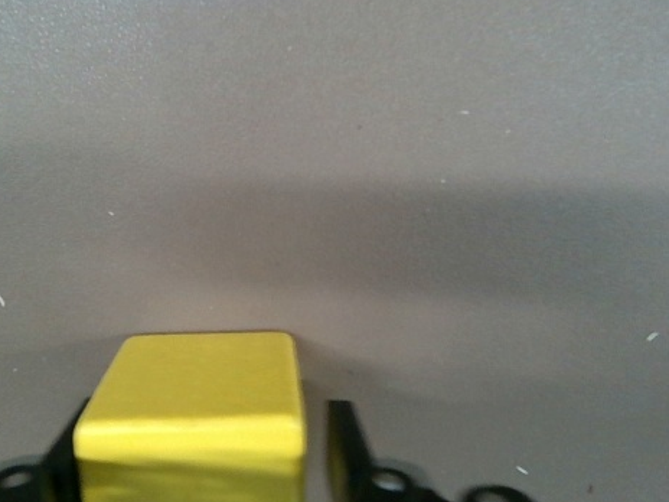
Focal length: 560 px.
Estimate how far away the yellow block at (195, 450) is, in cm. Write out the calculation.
True span ≈ 5.0 cm
Opposite edges: (74, 450), (306, 450)
Apparent span = 306 - 74 = 232 px
Depth = focal length · true span / apparent span = 560 · 5.0 / 232 = 12.1 cm
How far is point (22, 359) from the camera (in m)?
0.171
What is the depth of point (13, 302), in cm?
16.7
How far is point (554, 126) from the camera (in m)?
0.151
